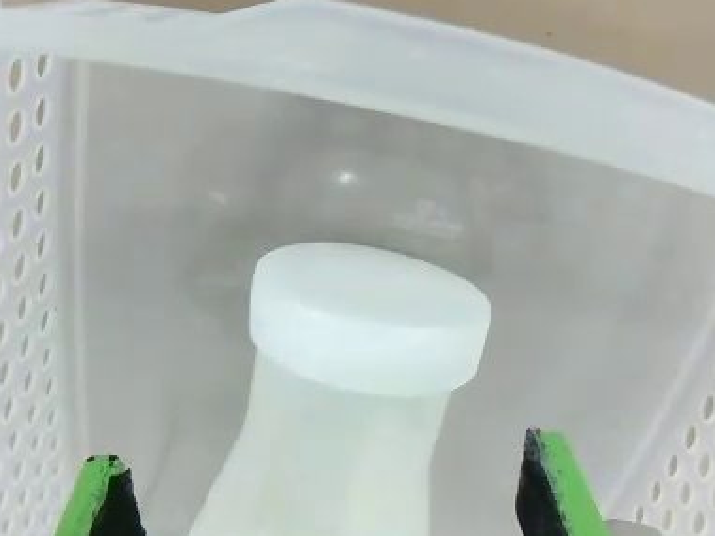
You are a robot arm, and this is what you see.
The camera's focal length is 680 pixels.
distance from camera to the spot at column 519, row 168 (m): 0.165
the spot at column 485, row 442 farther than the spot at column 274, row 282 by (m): 0.070
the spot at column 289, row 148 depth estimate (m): 0.164
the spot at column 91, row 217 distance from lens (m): 0.174
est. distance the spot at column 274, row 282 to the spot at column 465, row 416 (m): 0.092
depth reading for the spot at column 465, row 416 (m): 0.205
